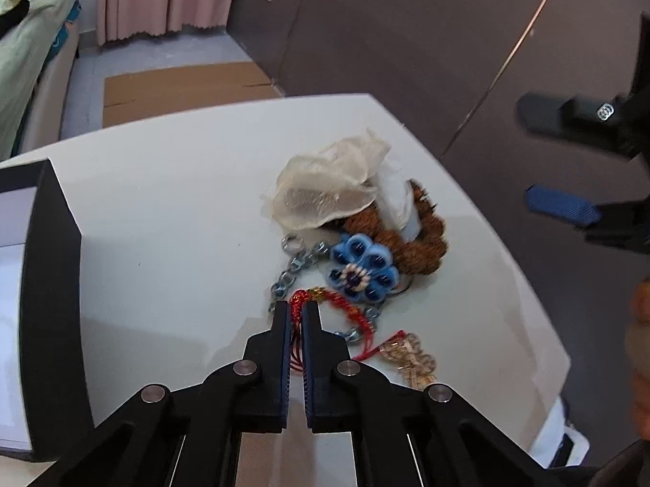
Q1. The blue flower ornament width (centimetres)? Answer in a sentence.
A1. Edge to edge, the blue flower ornament spans 4 cm.

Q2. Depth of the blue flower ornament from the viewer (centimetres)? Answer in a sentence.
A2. The camera sees the blue flower ornament at a depth of 15 cm.

